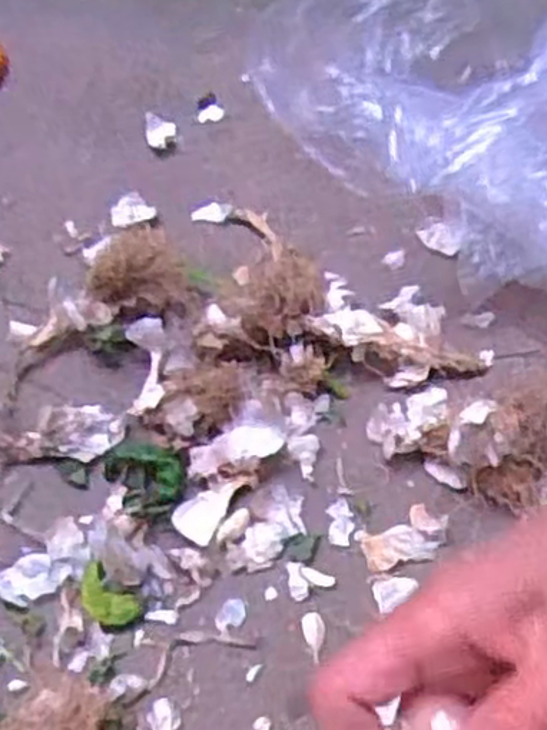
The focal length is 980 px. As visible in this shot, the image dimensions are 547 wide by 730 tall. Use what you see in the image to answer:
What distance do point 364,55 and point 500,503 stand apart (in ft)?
1.03

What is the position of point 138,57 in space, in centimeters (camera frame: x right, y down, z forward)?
(-9.3, -21.1, 71.0)

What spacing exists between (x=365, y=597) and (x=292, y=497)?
70mm

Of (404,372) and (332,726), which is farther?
(404,372)

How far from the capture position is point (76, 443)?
1.832ft

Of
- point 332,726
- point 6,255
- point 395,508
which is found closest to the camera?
point 332,726

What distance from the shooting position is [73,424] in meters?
0.56

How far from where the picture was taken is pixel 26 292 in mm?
615

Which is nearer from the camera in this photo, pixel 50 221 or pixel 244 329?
pixel 244 329

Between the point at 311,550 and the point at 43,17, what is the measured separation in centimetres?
43.8

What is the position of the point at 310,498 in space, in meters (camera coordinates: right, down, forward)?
(0.020, 0.074, 0.535)

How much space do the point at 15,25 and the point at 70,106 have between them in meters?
0.08

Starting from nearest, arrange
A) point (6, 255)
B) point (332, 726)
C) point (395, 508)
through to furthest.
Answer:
point (332, 726), point (395, 508), point (6, 255)

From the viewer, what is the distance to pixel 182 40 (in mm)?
737

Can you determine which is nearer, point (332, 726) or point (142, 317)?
point (332, 726)

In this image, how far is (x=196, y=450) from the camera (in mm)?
545

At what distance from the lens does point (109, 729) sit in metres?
0.47

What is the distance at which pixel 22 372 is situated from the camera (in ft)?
1.92

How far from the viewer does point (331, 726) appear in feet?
0.87

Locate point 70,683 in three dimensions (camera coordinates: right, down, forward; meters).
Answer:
(-0.098, 0.154, 0.469)

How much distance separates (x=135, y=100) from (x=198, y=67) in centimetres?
5.7

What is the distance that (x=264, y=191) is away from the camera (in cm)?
64.3

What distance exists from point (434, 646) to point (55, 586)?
30.1 cm
